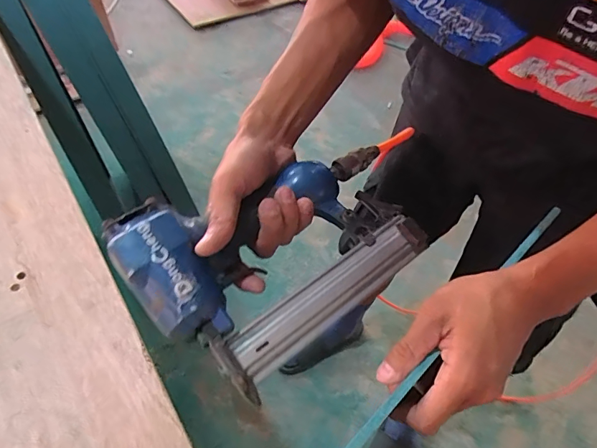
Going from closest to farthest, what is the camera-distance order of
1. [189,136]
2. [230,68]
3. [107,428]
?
[107,428] < [189,136] < [230,68]

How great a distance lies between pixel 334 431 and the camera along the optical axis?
3.478ft

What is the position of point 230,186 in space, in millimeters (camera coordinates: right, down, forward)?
(-54, -30, 339)

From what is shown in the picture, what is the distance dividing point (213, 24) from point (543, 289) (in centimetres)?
208.2

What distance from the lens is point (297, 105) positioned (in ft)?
1.331

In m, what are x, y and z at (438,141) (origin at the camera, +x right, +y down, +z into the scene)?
(0.185, -0.109, 0.563)

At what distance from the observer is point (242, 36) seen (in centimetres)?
199.4

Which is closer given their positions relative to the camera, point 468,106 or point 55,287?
point 55,287

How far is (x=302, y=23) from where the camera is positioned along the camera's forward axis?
0.422 metres

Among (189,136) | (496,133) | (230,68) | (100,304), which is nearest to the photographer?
(100,304)

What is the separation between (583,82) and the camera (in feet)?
0.875

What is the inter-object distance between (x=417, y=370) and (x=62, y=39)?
83.4 centimetres

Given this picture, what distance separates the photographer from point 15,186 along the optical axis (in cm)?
44.4

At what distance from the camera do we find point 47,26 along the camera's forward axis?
2.507 feet

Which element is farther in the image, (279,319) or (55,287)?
(55,287)

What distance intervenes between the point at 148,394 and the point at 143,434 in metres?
0.029

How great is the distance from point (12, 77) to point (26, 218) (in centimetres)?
22.9

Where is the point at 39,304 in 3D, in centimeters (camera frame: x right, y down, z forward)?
(-22.5, 7.0, 37.1)

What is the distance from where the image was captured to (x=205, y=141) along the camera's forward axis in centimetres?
156.3

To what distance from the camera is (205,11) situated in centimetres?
203.3

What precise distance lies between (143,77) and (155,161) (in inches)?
43.61

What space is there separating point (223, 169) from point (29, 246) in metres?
0.211

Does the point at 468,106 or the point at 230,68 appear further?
the point at 230,68
